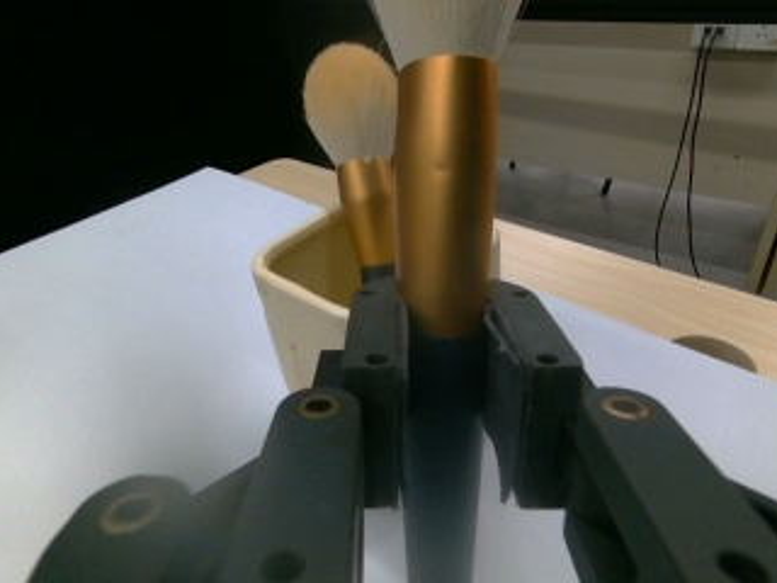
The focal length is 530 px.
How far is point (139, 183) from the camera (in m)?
1.009
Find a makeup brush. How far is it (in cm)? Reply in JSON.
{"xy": [348, 78], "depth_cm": 21.4}
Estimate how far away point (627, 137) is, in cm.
133.7
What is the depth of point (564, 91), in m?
1.390
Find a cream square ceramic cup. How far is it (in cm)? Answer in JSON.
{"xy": [304, 265], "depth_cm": 23.5}
